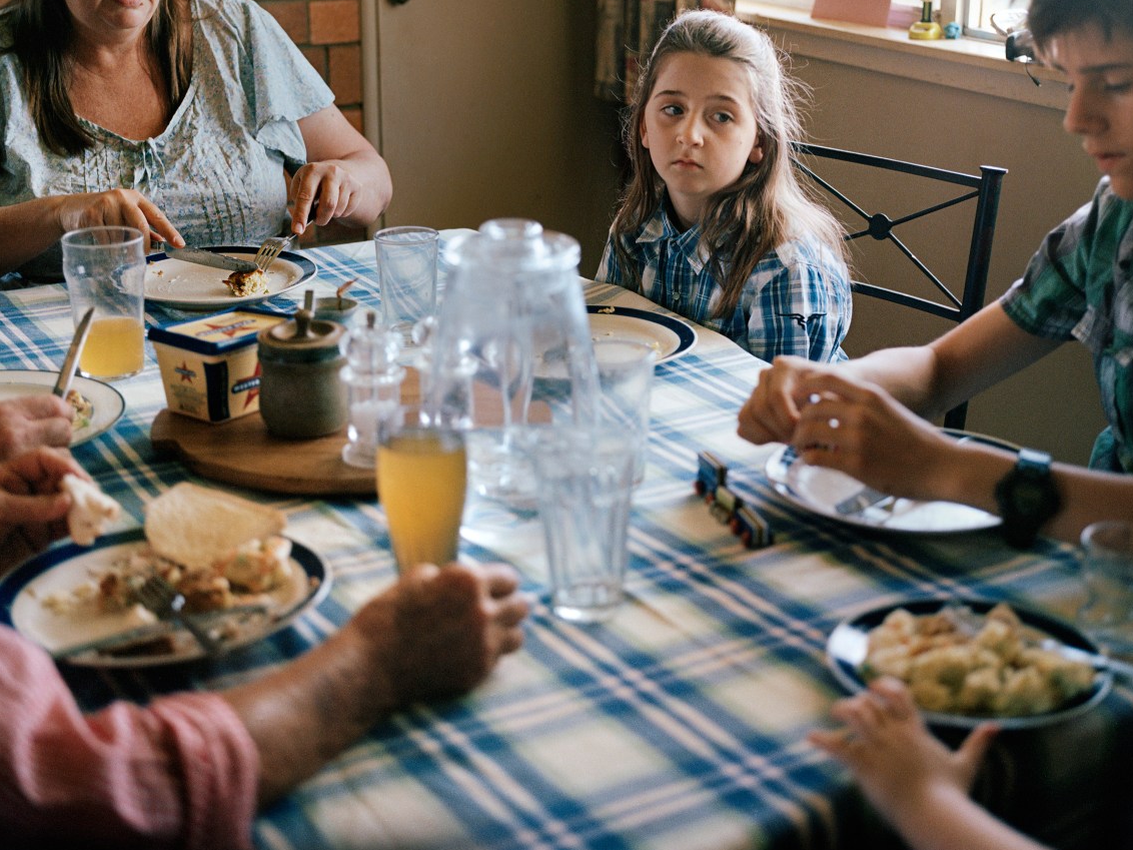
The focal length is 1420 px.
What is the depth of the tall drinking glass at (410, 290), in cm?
174.5
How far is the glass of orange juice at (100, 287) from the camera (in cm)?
174.3
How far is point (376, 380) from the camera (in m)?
1.39
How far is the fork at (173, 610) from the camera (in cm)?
110.9
